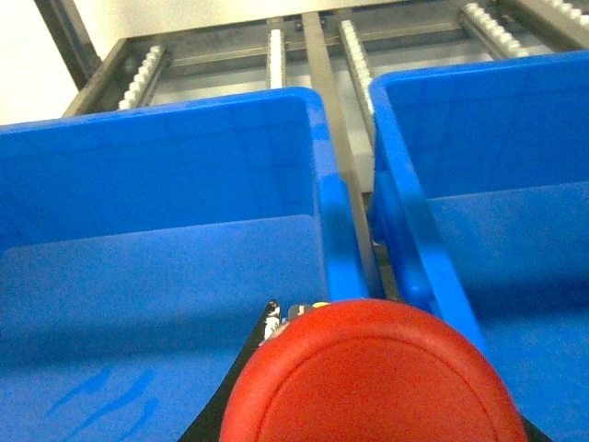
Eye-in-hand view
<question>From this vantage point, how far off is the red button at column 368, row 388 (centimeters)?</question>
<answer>6.4 centimeters.</answer>
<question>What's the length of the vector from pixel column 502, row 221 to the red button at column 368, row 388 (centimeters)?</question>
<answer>40.1 centimeters.</answer>
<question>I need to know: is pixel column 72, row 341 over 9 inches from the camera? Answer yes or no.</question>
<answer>Yes.</answer>
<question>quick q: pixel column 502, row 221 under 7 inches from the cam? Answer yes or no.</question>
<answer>No.</answer>
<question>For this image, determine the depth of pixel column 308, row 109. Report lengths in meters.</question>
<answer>0.304 meters.</answer>
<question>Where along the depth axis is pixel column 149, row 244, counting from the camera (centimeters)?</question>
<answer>43.6 centimeters.</answer>
